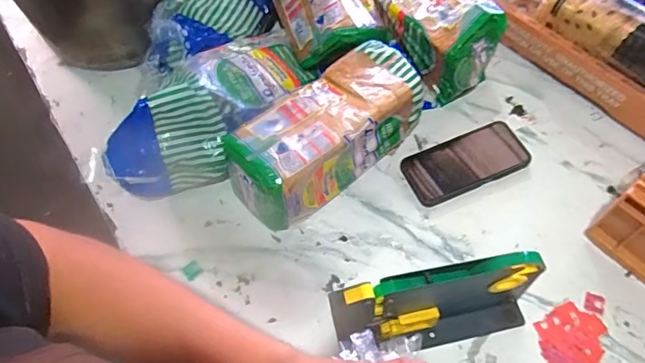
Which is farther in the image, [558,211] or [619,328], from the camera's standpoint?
[558,211]

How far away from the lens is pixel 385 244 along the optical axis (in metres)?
0.628

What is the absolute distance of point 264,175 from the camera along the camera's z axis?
559mm

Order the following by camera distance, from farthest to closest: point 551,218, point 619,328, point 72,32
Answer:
point 72,32 → point 551,218 → point 619,328

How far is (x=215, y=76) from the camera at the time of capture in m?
0.639

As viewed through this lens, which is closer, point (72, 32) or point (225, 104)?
point (225, 104)

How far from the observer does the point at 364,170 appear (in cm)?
67.3

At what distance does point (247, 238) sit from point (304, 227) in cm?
7.7

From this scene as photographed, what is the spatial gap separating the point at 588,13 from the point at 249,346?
62.3 centimetres

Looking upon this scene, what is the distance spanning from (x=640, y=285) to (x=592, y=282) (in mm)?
57

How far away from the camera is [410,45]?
67.7 centimetres

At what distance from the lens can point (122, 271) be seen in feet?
1.189

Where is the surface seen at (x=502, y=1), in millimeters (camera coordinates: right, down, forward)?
(311, -309, 837)

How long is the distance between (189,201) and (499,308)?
430 mm

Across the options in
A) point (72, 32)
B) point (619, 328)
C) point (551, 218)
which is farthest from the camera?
point (72, 32)

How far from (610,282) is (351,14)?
1.568 feet

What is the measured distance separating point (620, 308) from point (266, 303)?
1.375ft

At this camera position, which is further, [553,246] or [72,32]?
[72,32]

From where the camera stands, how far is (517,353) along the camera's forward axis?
21.66 inches

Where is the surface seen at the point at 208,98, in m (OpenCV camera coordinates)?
(-0.145, -0.106, 0.620)

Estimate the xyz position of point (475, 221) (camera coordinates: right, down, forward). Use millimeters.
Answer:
(200, 53, 635)

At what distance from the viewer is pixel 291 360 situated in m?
0.374

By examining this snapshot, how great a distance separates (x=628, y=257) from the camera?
22.75 inches
